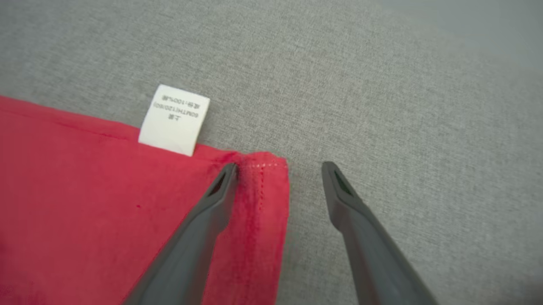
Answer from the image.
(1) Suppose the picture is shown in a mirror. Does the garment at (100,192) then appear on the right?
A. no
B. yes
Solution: B.
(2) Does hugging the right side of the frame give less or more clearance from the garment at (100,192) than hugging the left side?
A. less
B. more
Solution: B.
